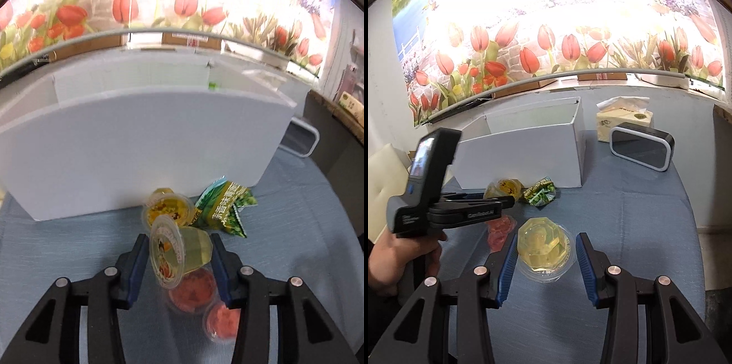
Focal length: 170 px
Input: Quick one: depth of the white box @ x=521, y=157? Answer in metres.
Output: 0.289 m
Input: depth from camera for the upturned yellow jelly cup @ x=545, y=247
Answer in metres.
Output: 0.097 m
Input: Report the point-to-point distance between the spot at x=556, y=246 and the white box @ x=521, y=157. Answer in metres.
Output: 0.215 m
